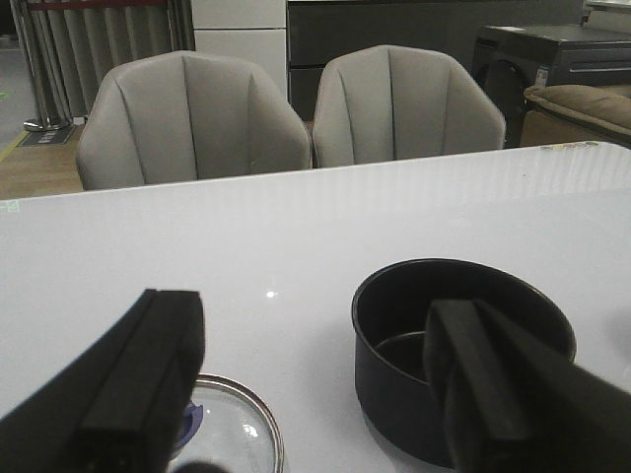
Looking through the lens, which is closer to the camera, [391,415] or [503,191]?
[391,415]

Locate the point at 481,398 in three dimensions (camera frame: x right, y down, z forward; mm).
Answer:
(28, 31, 83)

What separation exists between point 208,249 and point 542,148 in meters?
0.767

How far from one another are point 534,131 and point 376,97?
1.122 metres

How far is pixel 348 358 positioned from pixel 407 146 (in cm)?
91.6

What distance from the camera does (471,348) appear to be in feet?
0.307

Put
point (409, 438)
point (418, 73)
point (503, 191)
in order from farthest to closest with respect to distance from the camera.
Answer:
point (418, 73), point (503, 191), point (409, 438)

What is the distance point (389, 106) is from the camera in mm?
1291

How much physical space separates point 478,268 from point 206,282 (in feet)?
1.064

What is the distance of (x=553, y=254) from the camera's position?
66.2cm

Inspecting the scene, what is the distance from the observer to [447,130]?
4.242ft

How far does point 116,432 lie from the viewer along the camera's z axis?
0.071 metres

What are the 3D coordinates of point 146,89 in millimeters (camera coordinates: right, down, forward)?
(-368, -277, 1062)

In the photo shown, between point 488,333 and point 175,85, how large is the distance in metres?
1.112

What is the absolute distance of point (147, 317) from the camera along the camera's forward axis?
9.7 centimetres

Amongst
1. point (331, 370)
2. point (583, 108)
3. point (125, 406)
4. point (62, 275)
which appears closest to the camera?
point (125, 406)

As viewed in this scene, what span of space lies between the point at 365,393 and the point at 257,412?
0.096 metres

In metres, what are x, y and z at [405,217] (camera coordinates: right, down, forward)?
(0.141, 0.001, 0.765)

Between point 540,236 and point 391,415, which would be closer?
point 391,415

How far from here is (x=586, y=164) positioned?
0.969m

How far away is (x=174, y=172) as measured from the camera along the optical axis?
110.8cm

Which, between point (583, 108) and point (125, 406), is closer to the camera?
point (125, 406)

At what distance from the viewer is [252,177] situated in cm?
90.7
